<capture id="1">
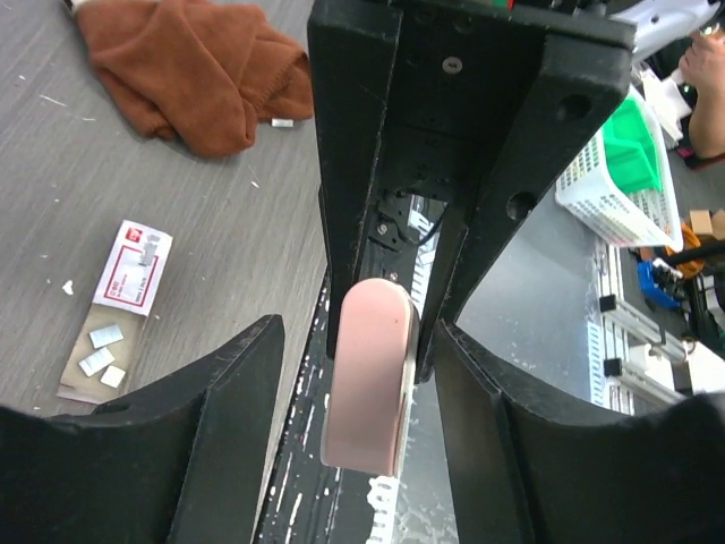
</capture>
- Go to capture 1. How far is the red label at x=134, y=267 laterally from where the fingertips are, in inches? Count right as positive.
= -6.7
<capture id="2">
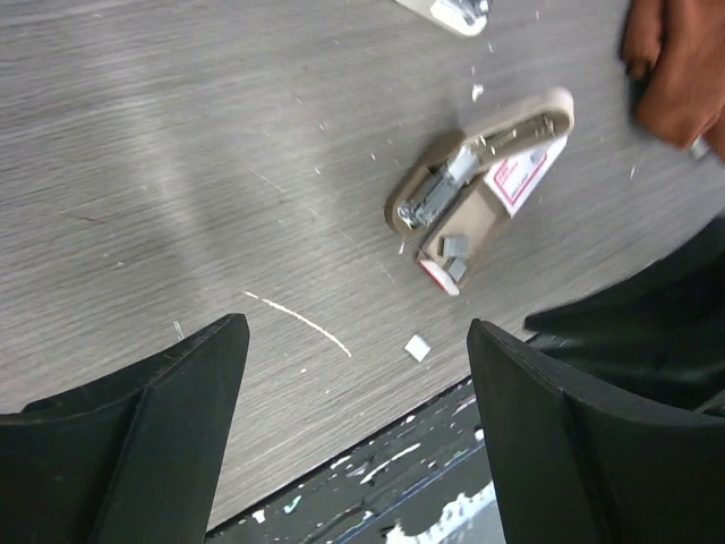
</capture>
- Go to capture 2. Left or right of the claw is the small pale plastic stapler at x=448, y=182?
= right
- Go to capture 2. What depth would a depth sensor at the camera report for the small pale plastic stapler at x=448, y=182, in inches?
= 10.0
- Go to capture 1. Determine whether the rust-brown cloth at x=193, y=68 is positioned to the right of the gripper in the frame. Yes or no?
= no
